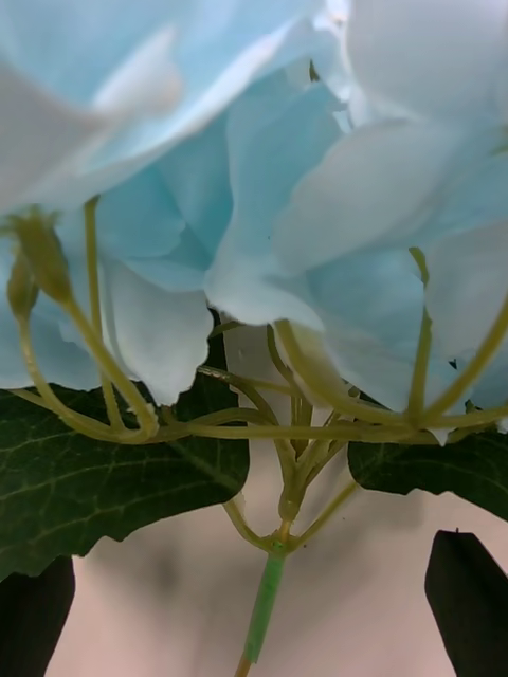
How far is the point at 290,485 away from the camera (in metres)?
0.090

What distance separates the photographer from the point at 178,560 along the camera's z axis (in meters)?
0.118

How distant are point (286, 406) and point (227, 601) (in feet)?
0.198

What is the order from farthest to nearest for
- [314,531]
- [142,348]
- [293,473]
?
1. [314,531]
2. [293,473]
3. [142,348]

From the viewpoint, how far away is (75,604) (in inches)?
4.66

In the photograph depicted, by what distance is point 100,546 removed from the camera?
0.118 meters

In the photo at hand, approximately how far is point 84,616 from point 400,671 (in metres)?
0.094

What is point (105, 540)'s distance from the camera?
0.386 ft

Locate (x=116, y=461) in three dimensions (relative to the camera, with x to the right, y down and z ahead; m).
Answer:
(-0.025, 0.023, 0.076)

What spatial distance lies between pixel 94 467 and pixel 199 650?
0.084m

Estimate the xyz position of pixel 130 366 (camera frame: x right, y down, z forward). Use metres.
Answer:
(-0.018, 0.004, 0.061)

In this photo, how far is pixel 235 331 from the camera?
11.5cm

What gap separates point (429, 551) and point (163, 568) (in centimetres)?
7.7

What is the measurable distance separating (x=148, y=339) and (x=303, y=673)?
0.120m

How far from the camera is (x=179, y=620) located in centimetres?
11.9

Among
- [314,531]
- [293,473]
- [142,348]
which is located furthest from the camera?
[314,531]

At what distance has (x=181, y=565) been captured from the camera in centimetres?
11.8

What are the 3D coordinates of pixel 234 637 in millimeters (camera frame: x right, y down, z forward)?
(-5, 87, 120)

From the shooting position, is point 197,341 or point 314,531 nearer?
point 197,341

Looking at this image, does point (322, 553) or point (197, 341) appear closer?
point (197, 341)

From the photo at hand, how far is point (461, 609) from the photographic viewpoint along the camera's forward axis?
0.291ft

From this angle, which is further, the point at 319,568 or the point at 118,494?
the point at 319,568

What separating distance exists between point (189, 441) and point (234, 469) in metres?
0.012
